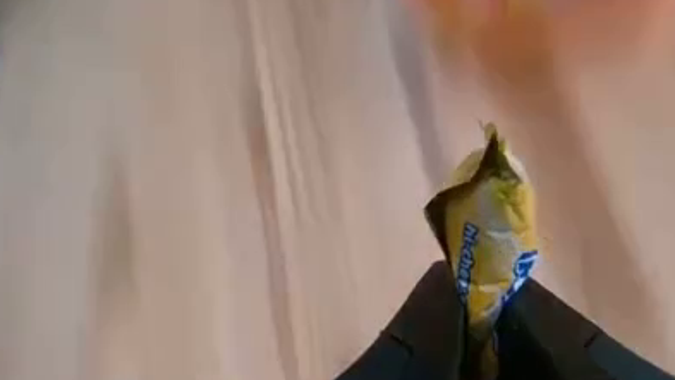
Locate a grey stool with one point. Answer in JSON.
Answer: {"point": null}
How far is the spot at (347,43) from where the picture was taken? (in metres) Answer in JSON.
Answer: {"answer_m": 0.33}
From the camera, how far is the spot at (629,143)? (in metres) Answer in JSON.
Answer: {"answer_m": 0.25}
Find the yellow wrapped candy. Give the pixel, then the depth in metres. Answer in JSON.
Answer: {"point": [488, 245], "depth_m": 0.08}
